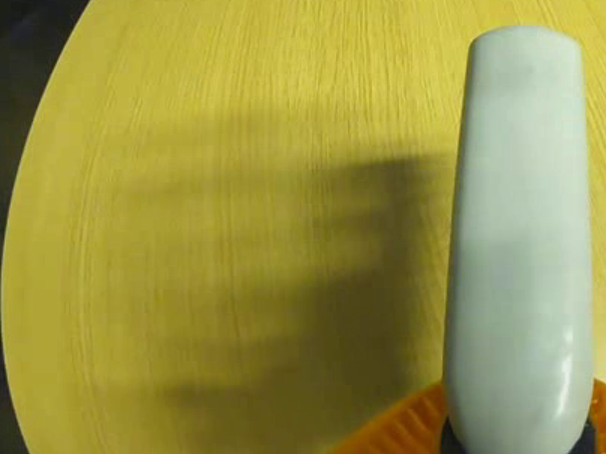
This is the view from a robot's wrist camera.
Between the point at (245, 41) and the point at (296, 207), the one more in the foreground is the point at (296, 207).
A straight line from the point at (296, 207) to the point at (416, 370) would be 11.8cm long.
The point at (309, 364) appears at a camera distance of 24.1cm.
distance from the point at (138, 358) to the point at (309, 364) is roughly 10.7cm
